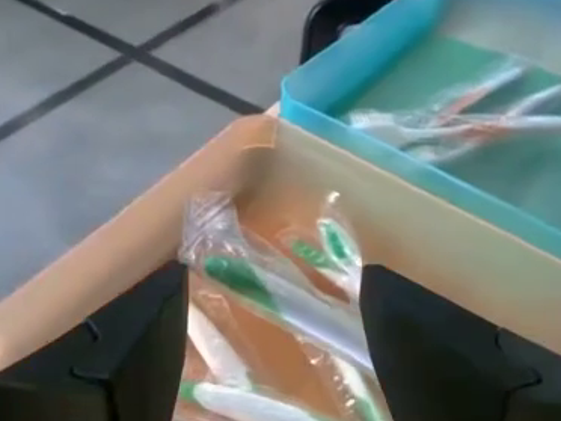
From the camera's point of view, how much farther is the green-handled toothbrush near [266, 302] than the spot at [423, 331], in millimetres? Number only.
169

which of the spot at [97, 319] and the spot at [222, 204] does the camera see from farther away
spot at [222, 204]

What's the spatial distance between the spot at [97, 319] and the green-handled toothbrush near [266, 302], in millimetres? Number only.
178

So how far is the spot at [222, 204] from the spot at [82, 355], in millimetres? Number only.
216

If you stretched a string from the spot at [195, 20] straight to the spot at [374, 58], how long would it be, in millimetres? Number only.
2026

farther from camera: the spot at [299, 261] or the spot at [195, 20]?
spot at [195, 20]

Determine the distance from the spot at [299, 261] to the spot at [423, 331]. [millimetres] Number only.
196

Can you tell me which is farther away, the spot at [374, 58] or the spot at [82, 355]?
spot at [374, 58]

